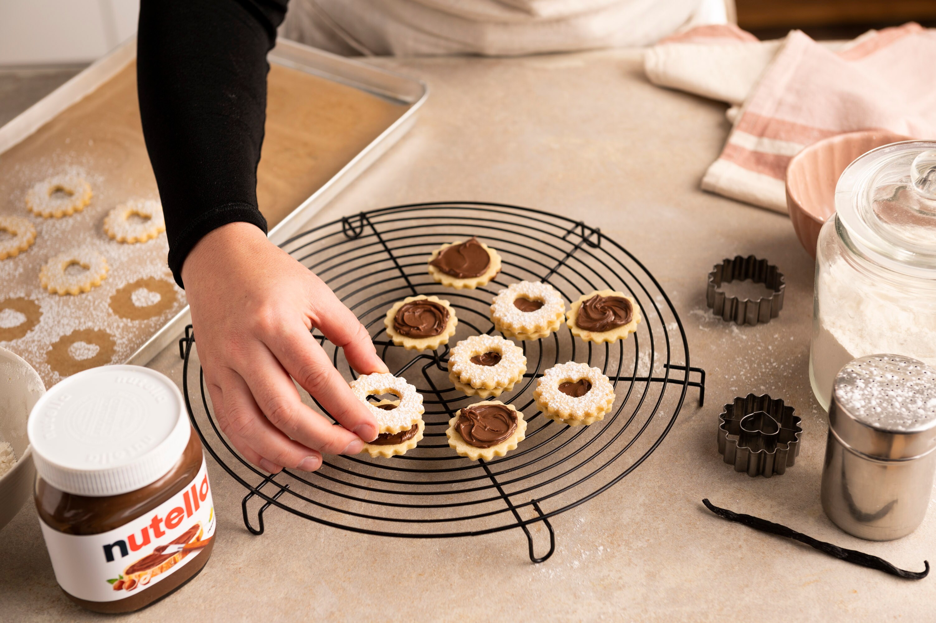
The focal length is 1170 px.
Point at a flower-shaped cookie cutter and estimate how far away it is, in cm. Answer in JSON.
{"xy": [759, 435], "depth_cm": 64.4}
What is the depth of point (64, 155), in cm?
92.5
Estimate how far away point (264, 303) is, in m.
0.609
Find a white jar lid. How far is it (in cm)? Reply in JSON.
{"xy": [109, 431], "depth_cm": 53.5}
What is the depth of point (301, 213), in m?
0.835
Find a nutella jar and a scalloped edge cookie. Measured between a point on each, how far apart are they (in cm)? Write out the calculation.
Nutella jar: pixel (121, 487), depth ≈ 52.9 cm
Scalloped edge cookie: pixel (571, 403), depth ≈ 65.3 cm
Difference across the image ≈ 21.7 cm
Depth difference = 65.3 - 52.9 = 12.4 cm
Distance = √(difference across the image² + depth difference²) = √(21.7² + 12.4²) = 25.0 cm
